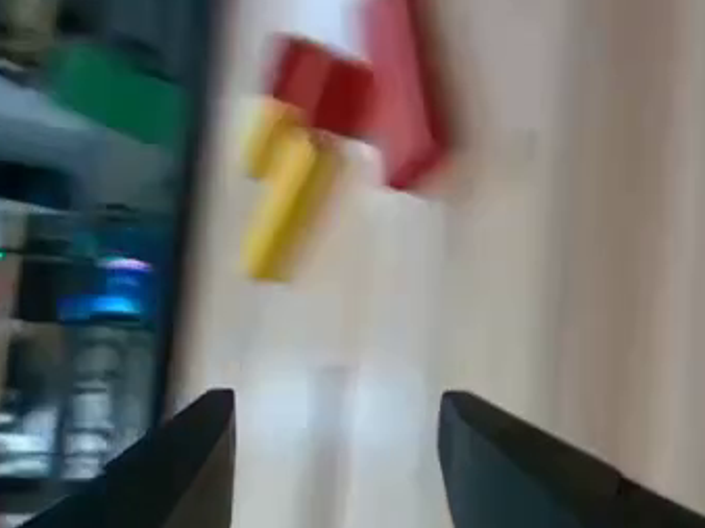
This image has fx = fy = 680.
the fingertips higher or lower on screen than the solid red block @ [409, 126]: lower
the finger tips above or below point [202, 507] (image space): above
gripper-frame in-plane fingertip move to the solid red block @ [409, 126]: right 37 mm and up 34 mm
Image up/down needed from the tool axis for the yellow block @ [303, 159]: up
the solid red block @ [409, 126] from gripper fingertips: 167 mm
